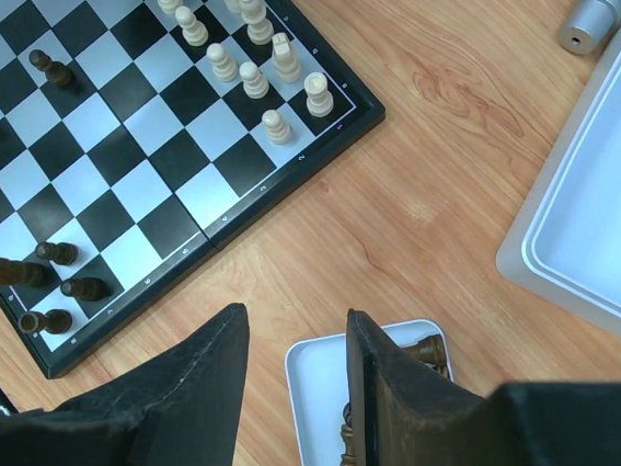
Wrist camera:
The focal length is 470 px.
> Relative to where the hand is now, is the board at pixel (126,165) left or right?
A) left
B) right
A
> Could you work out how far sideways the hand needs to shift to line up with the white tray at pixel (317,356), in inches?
Right: 0.3 inches
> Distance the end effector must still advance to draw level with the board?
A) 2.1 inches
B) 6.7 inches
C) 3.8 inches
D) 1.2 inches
B
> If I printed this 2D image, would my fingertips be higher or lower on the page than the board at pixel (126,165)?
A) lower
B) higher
A
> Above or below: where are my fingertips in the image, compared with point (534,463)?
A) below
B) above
B
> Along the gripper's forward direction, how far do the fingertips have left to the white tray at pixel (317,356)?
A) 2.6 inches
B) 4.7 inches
A
